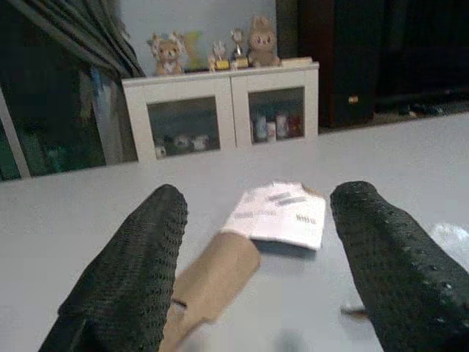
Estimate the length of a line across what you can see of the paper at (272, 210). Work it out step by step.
Real size: about 10.6 cm
Endpoints: (236, 204), (323, 220)
Size in the image = sqrt((323 - 236)^2 + (220 - 204)^2) = 88 px
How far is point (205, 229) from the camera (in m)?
0.363
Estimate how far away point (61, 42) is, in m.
1.132
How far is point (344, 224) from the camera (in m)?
0.092
